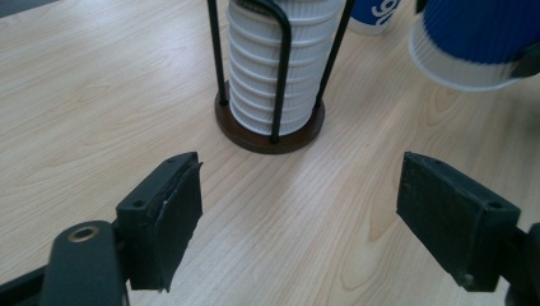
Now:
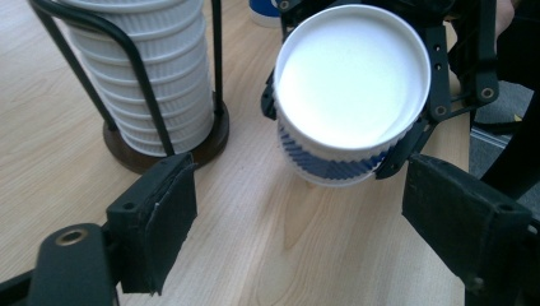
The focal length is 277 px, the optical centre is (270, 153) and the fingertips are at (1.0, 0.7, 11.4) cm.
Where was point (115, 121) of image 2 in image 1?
[230, 96]
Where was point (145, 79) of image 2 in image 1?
[286, 60]
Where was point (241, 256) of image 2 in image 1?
[327, 239]
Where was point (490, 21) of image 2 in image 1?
out of view
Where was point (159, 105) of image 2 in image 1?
[286, 85]
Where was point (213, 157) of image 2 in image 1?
[306, 144]
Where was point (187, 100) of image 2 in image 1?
[304, 86]
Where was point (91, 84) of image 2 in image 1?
[220, 59]
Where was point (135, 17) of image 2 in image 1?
[297, 4]
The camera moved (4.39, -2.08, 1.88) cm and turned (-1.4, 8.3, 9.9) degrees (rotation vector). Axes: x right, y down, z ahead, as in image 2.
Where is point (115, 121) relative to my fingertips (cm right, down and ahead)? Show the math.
Match in image 1: (230, 96)
Lens distortion: small
Without the rotation = (230, 96) rotated by (1.4, -8.3, -9.9) degrees = (177, 98)
Parallax in x = 177 - 115 = 62 px
Pixels from centre = 177 - 270 = -93 px
Depth = (focal length * move right - pixels from centre * move ahead) / parallax = (277 * 4.39 - (-93) * 1.88) / 62 = (1216.03 - (-174.84)) / 62 = 1390.87 / 62 = 22.4 cm
Right of the camera: about -12.7 cm
Down from the camera: about -2.6 cm
Offset = (right, down, depth) - fingertips = (-12.7, -2.6, 22.4) - (1.0, 0.7, 11.4) = (-13.7, -3.3, 11.0) cm
If I closed now, would that point be between the fingertips? no
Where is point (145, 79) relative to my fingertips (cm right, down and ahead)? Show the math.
Match in image 1: (286, 60)
Lens distortion: small
Without the rotation = (286, 60) rotated by (1.4, -8.3, -9.9) degrees = (229, 54)
Parallax in x = 229 - 145 = 84 px
Pixels from centre = 229 - 270 = -41 px
Depth = (focal length * move right - pixels from centre * move ahead) / parallax = (277 * 4.39 - (-41) * 1.88) / 84 = (1216.03 - (-77.08)) / 84 = 1293.11 / 84 = 15.4 cm
Right of the camera = (x - centre x) * depth / focal length = (145 - 270) * 15.4 / 277 = -6.9 cm
Down from the camera = (y - centre y) * depth / focal length = (79 - 153) * 15.4 / 277 = -4.1 cm
Offset = (right, down, depth) - fingertips = (-6.9, -4.1, 15.4) - (1.0, 0.7, 11.4) = (-7.9, -4.8, 4.0) cm
If I closed now, would that point be between the fingertips? no
